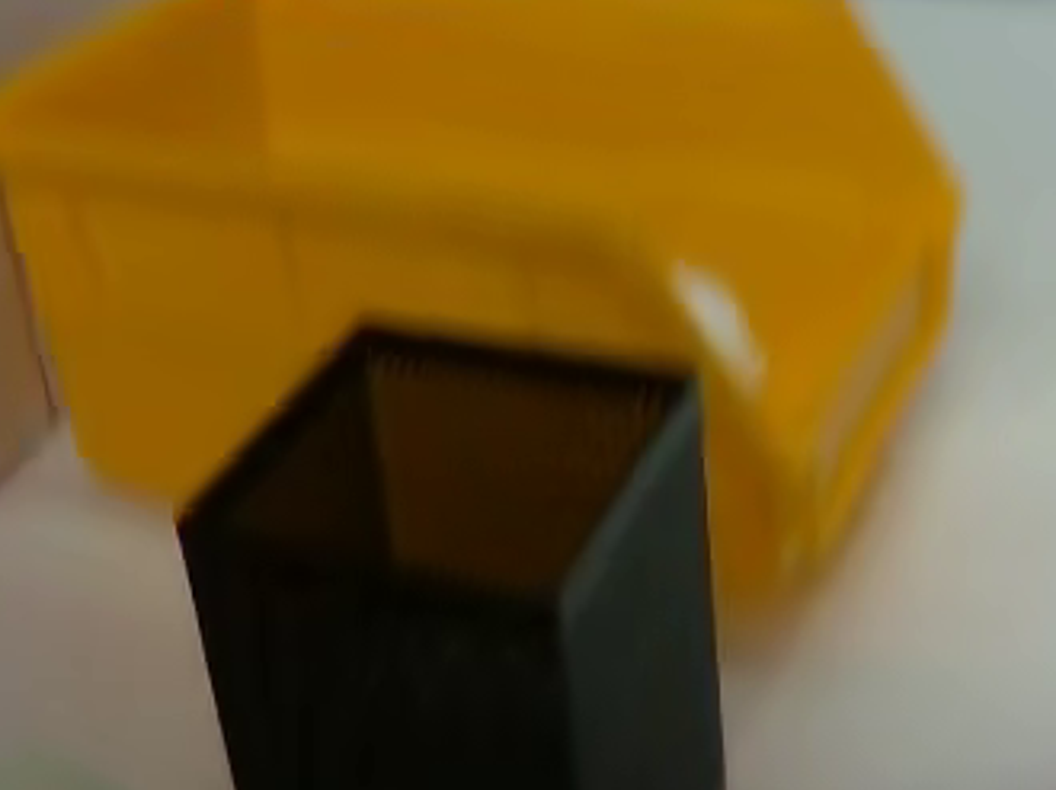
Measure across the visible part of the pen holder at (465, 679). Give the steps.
Real size ≈ 10.0 cm
Opposite edges: (208, 666), (716, 634)
Size in the image = √((716 - 208)² + (666 - 634)²) = 509 px
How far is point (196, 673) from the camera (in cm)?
46.5
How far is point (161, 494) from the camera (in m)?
0.525
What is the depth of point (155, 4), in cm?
53.9
